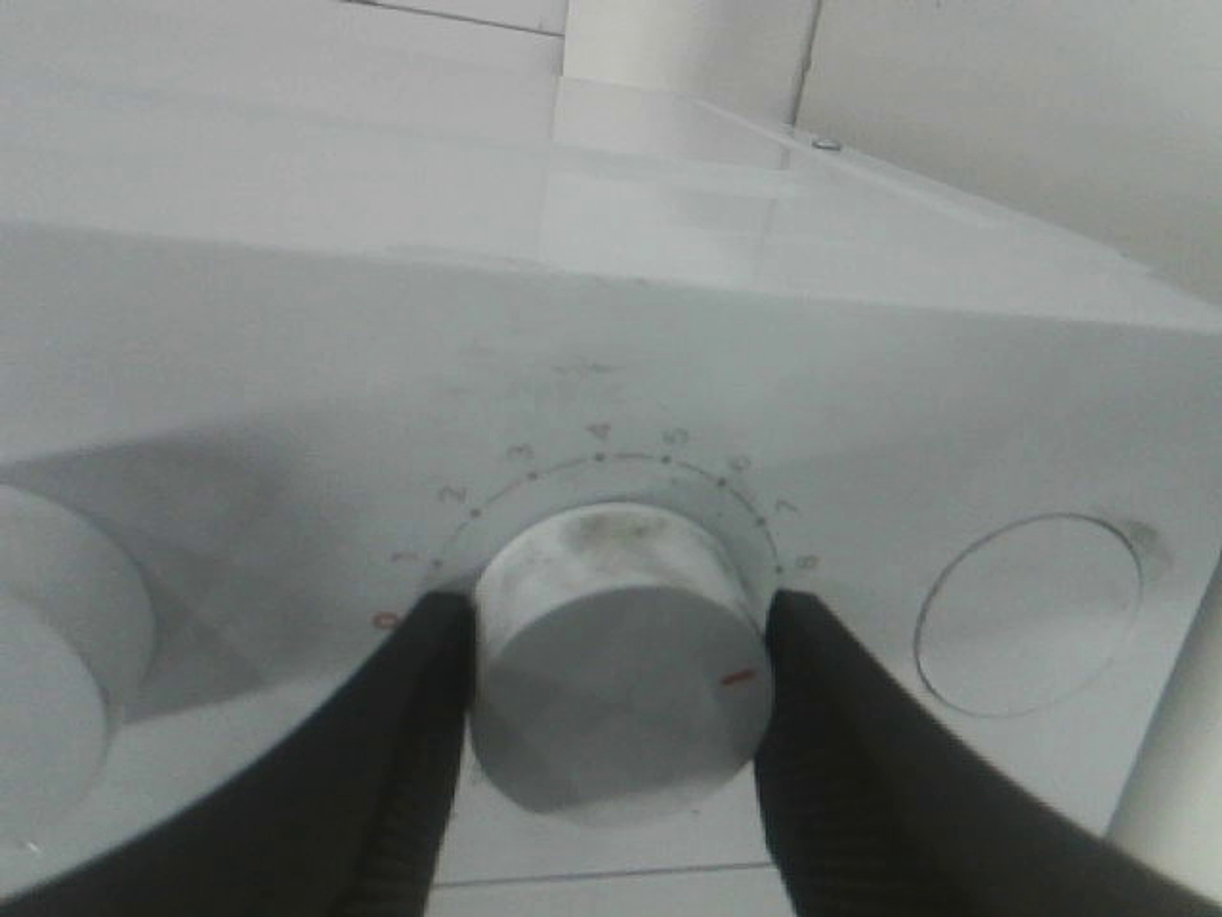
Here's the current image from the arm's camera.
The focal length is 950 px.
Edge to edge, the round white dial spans 3.3 centimeters.
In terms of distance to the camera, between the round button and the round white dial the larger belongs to the round button.
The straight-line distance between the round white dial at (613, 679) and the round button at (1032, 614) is 6.4 centimeters.
